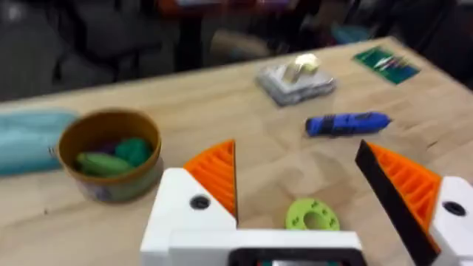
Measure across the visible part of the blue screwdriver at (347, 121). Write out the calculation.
Real size ~ 4.8 cm
Edges: (347, 113), (348, 134)
Size in pixels = sqrt((348 - 347)**2 + (134 - 113)**2) = 21 px
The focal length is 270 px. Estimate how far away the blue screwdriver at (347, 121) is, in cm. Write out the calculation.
Depth = focal length * real size / size in pixels = 270 * 4.8 / 21 = 61.7 cm
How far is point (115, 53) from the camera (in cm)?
141.6
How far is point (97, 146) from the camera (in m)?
0.458
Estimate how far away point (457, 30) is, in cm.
155.5
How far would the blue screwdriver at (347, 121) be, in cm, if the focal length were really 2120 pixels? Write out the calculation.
Depth = focal length * real size / size in pixels = 2120 * 4.8 / 21 = 484.6 cm
